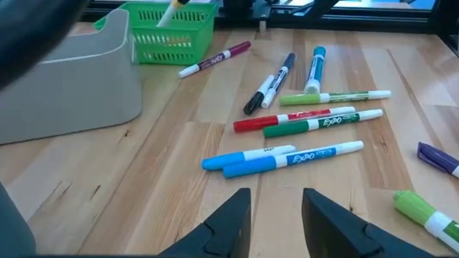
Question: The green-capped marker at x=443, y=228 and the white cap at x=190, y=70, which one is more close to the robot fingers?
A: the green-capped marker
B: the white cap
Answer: A: the green-capped marker

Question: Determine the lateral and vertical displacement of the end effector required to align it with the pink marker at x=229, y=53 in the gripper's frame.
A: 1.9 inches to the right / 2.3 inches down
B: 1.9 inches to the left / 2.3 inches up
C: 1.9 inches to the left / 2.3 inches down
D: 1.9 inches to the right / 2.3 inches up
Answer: B: 1.9 inches to the left / 2.3 inches up

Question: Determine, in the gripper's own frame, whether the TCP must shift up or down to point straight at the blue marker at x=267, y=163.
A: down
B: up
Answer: A: down

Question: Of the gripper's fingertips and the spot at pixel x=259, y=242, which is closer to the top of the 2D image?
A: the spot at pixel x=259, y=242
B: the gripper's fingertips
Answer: B: the gripper's fingertips

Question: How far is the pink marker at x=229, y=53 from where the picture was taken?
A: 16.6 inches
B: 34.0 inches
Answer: A: 16.6 inches

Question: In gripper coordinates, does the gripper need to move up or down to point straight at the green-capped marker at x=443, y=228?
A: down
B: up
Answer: A: down

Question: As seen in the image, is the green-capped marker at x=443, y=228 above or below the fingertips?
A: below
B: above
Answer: A: below

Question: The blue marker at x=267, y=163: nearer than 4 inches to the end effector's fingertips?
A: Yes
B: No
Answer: B: No

